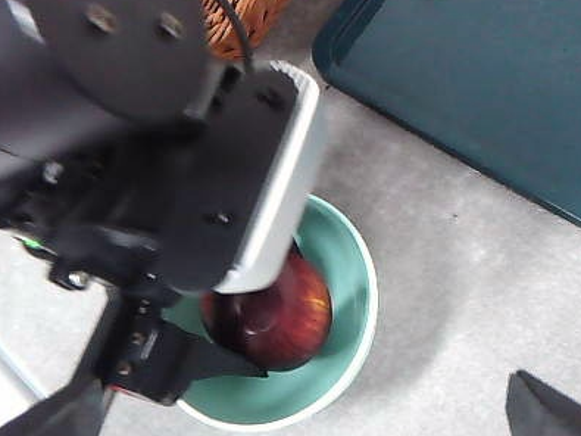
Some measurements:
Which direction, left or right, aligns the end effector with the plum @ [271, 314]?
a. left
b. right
a. left
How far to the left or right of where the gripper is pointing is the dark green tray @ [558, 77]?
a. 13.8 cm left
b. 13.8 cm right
b. 13.8 cm right
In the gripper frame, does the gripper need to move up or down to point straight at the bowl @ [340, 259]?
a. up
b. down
b. down
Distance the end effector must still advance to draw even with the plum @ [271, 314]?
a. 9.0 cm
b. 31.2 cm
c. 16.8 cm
c. 16.8 cm
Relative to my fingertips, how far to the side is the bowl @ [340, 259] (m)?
0.018 m right
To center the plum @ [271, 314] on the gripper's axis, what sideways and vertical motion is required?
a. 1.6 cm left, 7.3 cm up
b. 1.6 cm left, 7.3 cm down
b. 1.6 cm left, 7.3 cm down
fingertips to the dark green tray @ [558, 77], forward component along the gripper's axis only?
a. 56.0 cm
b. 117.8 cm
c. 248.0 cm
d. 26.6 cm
d. 26.6 cm
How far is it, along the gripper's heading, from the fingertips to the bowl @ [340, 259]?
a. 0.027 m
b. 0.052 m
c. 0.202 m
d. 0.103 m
c. 0.202 m
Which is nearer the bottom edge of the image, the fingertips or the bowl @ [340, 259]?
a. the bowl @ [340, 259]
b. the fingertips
b. the fingertips
